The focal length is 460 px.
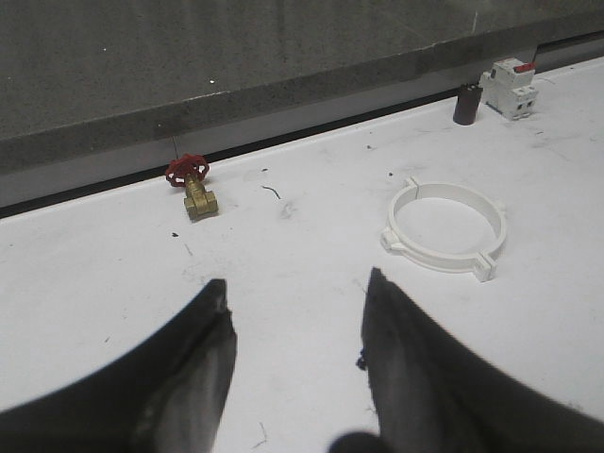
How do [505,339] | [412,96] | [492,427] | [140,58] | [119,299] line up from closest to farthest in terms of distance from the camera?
[492,427]
[505,339]
[119,299]
[140,58]
[412,96]

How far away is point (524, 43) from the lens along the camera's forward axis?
0.705 metres

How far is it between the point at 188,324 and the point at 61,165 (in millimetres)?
509

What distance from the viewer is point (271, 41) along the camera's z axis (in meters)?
0.654

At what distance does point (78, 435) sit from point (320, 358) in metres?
0.349

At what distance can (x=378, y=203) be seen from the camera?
21.18 inches

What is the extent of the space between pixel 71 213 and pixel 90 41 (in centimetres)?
28.3

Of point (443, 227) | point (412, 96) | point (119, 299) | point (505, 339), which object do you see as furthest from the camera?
point (412, 96)

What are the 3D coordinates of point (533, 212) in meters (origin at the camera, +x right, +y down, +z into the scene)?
(0.258, 0.008, 0.521)

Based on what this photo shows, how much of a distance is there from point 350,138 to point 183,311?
1.835 feet

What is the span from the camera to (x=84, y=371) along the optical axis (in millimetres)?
386

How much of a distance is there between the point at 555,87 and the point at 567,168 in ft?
0.724

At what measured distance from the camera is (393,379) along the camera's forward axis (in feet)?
0.318

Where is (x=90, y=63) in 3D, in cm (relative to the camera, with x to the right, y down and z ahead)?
(-27.9, -18.6, 61.1)

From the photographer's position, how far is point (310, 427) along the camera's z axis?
34.8 centimetres

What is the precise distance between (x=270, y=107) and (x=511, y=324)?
36.5 cm

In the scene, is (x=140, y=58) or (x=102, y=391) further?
(x=140, y=58)

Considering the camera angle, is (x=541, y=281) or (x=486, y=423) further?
(x=541, y=281)

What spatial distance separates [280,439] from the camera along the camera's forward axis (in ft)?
1.122

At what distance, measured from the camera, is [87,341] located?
407 millimetres

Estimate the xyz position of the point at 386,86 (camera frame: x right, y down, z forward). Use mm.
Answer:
(118, -168, 654)

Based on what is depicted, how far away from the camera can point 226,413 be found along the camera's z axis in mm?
357

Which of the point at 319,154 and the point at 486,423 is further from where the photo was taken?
the point at 319,154
